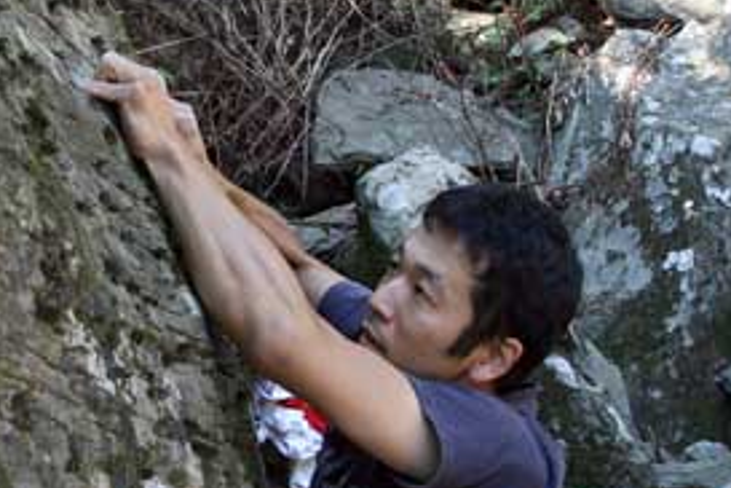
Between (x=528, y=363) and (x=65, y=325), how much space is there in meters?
0.80

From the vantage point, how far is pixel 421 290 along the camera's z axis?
8.31ft

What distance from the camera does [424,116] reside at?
8214 millimetres

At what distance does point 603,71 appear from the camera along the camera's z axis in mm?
8633

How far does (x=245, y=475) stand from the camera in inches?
108

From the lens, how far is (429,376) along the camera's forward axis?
8.34 feet

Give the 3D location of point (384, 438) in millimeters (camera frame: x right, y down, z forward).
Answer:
(27, 285, 2221)

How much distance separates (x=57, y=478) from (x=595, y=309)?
5607 millimetres

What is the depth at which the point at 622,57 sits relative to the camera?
8.77m

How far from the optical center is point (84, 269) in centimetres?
241

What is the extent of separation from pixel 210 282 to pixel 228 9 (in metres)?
5.68

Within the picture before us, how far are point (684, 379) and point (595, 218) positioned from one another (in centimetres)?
99

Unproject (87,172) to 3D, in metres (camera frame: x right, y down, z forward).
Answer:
(-0.48, -0.12, 2.59)

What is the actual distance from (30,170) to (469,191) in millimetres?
740

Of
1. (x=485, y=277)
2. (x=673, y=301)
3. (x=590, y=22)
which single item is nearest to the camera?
(x=485, y=277)

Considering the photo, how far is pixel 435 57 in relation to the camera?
8.85 m

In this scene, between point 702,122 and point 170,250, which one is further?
point 702,122

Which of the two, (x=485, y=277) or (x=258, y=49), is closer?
(x=485, y=277)

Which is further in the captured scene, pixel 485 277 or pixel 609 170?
pixel 609 170

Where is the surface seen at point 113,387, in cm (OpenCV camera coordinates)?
(-40, 23, 240)

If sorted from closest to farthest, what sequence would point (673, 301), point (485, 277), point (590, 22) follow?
point (485, 277) → point (673, 301) → point (590, 22)

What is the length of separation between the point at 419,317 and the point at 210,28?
5.77m

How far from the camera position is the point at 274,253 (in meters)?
2.69
